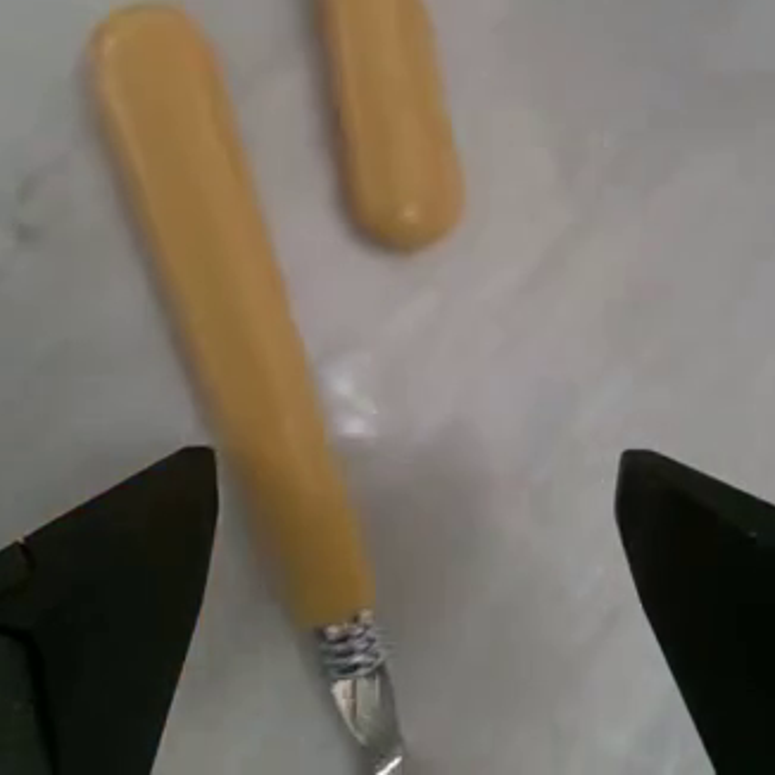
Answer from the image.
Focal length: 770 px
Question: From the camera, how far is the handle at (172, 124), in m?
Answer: Relative to the camera, the handle at (172, 124) sits at a depth of 0.115 metres.

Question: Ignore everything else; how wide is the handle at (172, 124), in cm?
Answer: Measured across, the handle at (172, 124) comes to 1.7 centimetres.

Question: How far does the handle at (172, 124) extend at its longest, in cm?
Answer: The true length of the handle at (172, 124), not its pixel size, is 9.9 centimetres.

